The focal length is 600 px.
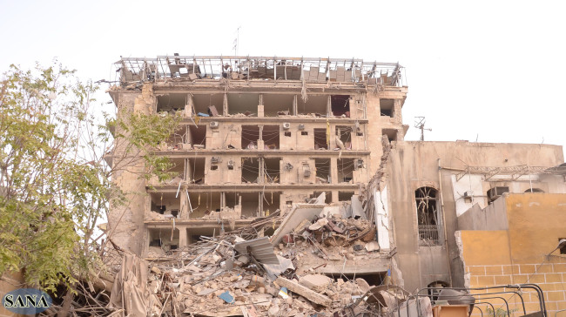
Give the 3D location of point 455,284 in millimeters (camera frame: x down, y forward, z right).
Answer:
(5266, 24906, 7234)

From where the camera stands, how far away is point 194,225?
40625 mm

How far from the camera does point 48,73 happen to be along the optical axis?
14625 millimetres

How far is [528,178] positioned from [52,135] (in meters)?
22.5

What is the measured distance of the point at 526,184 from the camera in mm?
28188

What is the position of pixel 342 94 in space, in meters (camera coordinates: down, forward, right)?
(-4.98, 46.34, 4.65)

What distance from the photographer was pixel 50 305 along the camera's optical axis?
14.8 meters

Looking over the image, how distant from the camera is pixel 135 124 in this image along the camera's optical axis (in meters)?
17.3

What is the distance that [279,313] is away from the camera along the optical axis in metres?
20.7

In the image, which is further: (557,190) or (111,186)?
(557,190)

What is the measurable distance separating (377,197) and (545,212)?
7139 mm

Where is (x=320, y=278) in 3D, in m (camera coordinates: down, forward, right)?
(4.65, 23.11, 1.44)

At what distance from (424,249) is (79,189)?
16.5 m

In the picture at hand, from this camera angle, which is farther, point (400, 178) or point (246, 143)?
point (246, 143)

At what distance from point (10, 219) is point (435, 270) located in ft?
61.0

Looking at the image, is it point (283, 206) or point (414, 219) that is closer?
point (414, 219)

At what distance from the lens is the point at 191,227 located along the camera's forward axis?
4062 cm

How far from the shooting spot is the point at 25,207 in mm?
12531

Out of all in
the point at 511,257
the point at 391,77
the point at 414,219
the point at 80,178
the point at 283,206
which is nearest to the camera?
the point at 80,178

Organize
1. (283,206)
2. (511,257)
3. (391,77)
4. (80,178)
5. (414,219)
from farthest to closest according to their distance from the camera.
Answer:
(391,77) → (283,206) → (414,219) → (511,257) → (80,178)

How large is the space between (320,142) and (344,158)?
3094 millimetres

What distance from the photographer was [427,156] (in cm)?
2753

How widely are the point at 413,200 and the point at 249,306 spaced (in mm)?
9616
